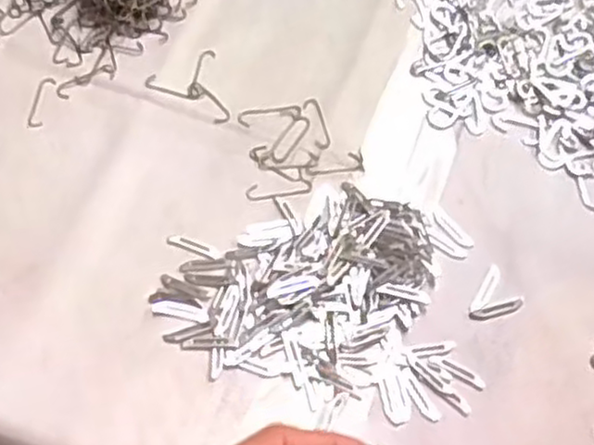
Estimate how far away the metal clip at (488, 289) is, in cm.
44.7
